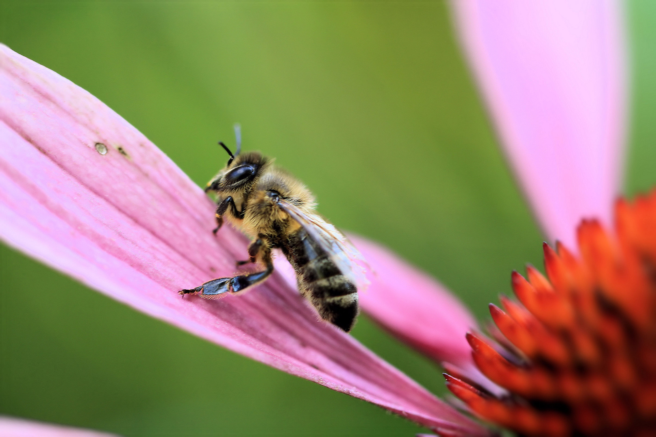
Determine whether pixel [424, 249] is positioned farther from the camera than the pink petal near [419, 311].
Yes
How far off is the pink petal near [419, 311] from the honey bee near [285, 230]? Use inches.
0.5 inches
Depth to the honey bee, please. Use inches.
2.3 inches
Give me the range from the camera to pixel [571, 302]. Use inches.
2.1 inches
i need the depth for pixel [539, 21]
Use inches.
2.8 inches
